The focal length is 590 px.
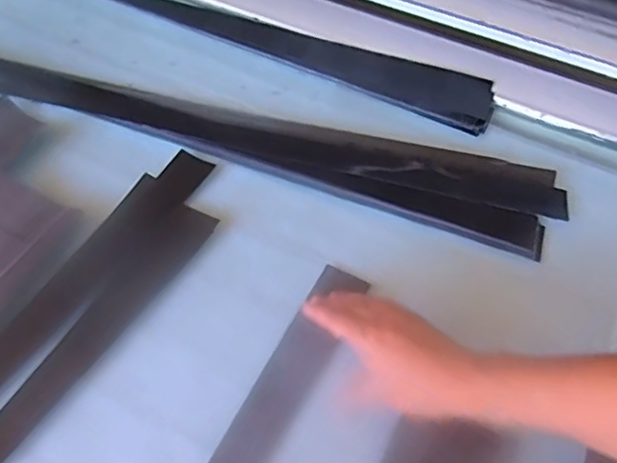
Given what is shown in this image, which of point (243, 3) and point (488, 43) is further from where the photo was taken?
point (243, 3)

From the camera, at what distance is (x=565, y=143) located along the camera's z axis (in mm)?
704

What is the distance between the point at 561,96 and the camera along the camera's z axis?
2.349 ft

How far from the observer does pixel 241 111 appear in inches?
27.56

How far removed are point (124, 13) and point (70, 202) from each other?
345 millimetres

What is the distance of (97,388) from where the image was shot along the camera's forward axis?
517 mm

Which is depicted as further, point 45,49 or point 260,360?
point 45,49

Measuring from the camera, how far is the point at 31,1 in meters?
0.824

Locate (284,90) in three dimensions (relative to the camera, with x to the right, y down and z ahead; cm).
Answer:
(-3.0, -17.6, 73.5)

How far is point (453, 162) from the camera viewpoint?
649 millimetres

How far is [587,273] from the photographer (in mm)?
581

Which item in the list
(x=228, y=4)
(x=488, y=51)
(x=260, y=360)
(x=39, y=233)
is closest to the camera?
(x=260, y=360)

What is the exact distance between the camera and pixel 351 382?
518 millimetres

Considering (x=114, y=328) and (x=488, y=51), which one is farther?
(x=488, y=51)

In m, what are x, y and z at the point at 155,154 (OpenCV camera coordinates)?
(-0.171, -0.086, 0.659)

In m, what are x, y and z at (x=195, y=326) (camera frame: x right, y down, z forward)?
(-0.105, 0.088, 0.546)

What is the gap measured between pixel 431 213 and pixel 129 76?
1.366 ft

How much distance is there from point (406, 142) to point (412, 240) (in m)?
0.126

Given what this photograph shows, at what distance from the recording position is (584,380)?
14.84 inches

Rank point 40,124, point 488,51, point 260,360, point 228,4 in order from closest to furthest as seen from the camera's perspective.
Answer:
point 260,360 < point 40,124 < point 488,51 < point 228,4

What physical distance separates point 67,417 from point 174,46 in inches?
19.97

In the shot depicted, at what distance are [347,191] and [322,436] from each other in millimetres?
251

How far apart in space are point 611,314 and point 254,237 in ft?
1.148
